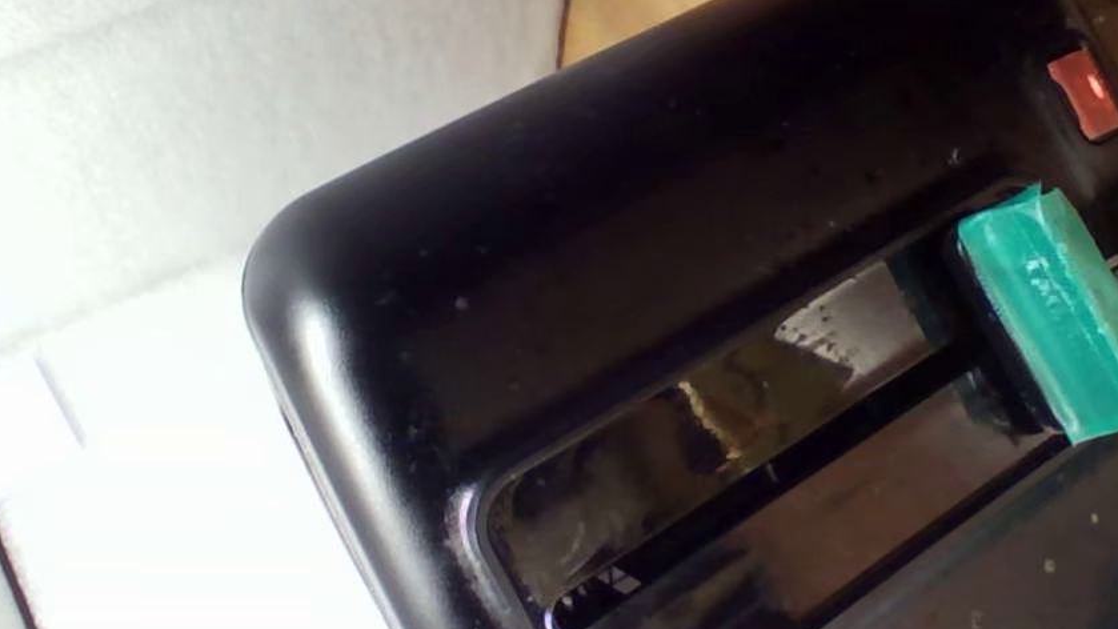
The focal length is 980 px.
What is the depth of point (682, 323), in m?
0.19
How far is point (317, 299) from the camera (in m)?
0.18
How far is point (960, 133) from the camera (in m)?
0.21
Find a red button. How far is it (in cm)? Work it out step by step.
Location: (1074, 72)
Opposite edges: (1065, 55), (1109, 134)
Apparent span = √((1109 − 1065)² + (134 − 55)²) = 90 px
Real span ≈ 2.0 cm
Depth = focal length × real span / apparent span = 980 × 2.0 / 90 = 21.8 cm
